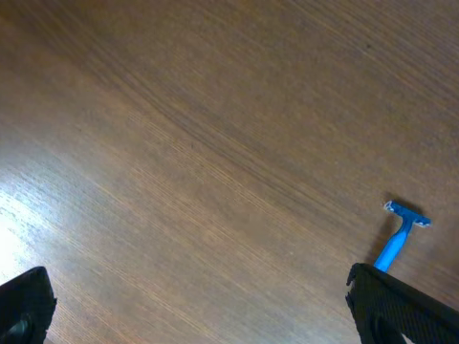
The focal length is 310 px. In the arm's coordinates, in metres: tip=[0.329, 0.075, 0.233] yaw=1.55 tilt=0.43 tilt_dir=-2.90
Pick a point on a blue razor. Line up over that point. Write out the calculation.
Blue razor: pixel (412, 218)
Where the gripper would land: (230, 195)
Offset right in the image: about 0.182 m
Offset up in the image: about -0.019 m
Image right, in the arm's axes = (cos(yaw), sin(yaw)) = (cos(1.55), sin(1.55)) = (0.021, 1.000)
Image up, in the arm's axes = (-sin(yaw), cos(yaw)) = (-1.000, 0.021)
Move = offset right * image right + offset up * image up = 0.182 * (0.021, 1.000) + (-0.019) * (-1.000, 0.021) = (0.023, 0.182) m
New position = tip + move = (0.329, 0.075) + (0.023, 0.182) = (0.352, 0.257) m
Distance to move = sqrt(0.023^2 + 0.182^2) = 0.183 m
Already lined up (within 0.02 m)? 0.183 >= 0.02, so no
